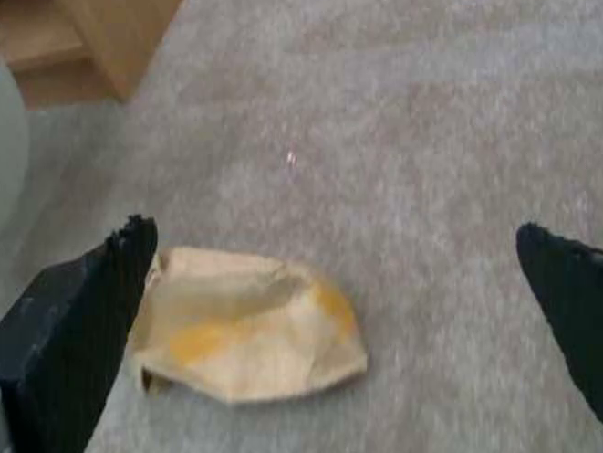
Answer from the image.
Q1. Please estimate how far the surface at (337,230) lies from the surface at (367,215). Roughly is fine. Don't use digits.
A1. twenty-five millimetres

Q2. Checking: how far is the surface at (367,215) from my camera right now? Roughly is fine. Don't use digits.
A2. three hundred sixty-one millimetres

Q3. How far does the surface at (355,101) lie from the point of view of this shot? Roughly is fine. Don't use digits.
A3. four hundred thirty-two millimetres

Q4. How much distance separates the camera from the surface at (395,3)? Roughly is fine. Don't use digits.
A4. four hundred eighty-six millimetres

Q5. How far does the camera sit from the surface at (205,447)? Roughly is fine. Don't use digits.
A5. three hundred eleven millimetres

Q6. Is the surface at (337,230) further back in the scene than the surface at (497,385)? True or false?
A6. true

